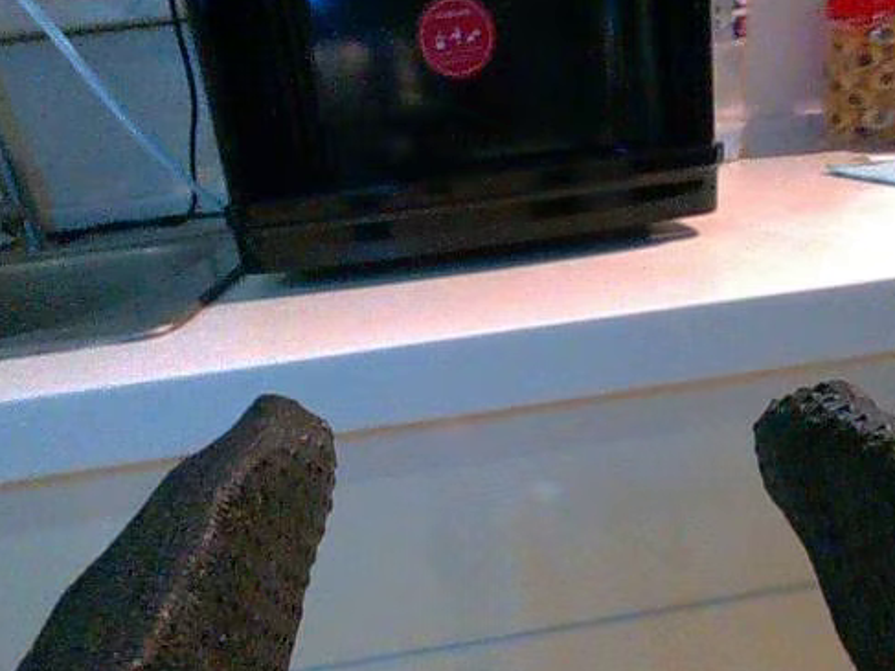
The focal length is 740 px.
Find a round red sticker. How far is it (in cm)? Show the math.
Position in the image: (453, 34)
Edges: (416, 36), (495, 36)
Size in pixels = 495 - 416 = 79 px
Real size ≈ 4.6 cm
Distance = focal length * real size / size in pixels = 740 * 4.6 / 79 = 43.1 cm
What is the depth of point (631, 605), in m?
0.357
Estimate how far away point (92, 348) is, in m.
0.354
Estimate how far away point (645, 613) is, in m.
0.360
